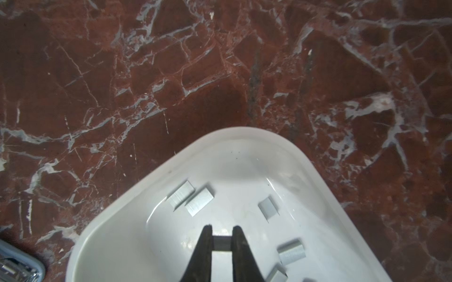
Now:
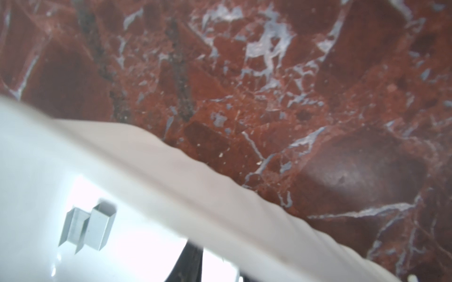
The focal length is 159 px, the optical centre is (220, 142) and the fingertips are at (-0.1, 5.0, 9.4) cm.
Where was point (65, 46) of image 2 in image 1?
[234, 85]
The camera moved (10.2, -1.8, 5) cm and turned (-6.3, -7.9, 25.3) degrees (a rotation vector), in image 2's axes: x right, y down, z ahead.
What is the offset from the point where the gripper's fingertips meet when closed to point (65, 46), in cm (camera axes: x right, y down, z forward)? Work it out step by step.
Same point in image 1: (234, 85)
Lens distortion: small
Without the rotation = (234, 85) rotated by (6.3, 7.9, -25.3) degrees = (226, 59)
Parallax in x = 226 - 65 = 161 px
Pixels from centre = 226 - 220 = 6 px
Depth = (focal length * move right - pixels from centre * move ahead) / parallax = (159 * 10.2 - 6 * 5) / 161 = (1621.8 - 30) / 161 = 1591.8 / 161 = 9.9 cm
Right of the camera: about -9.6 cm
Down from the camera: about -5.6 cm
From the fingertips = (right, down, depth) - fingertips = (-9.6, -5.6, 9.9) - (-0.1, 5.0, 9.4) = (-9.5, -10.6, 0.5) cm
Between the fingers? no
